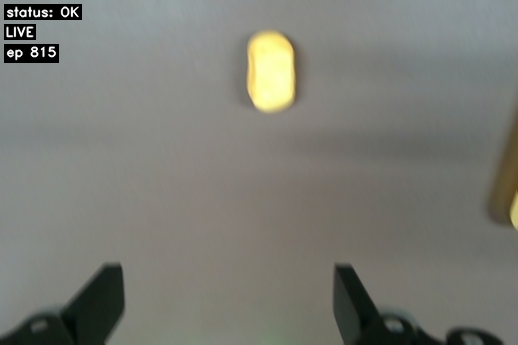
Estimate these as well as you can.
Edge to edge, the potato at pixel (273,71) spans 5.6 cm.
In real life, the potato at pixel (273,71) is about 9.1 cm long.
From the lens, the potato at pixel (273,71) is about 40.9 cm away.
